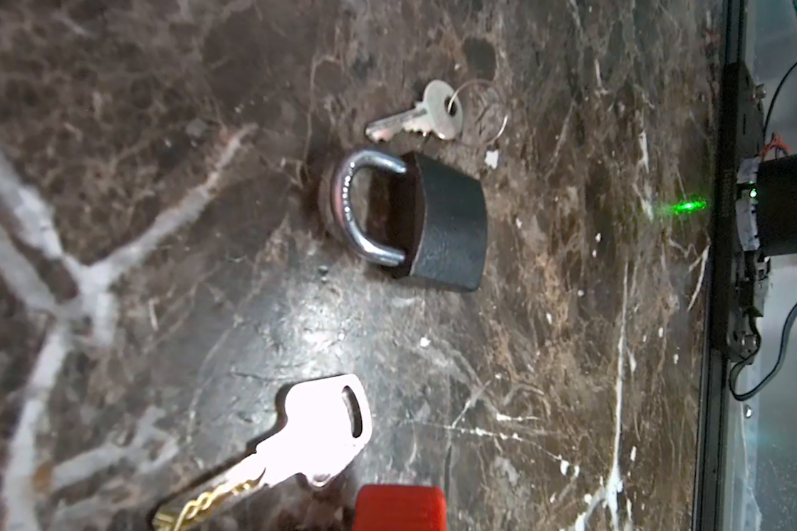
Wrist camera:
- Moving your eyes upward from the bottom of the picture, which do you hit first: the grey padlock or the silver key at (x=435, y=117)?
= the grey padlock
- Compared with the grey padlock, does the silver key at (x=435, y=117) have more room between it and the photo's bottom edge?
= yes
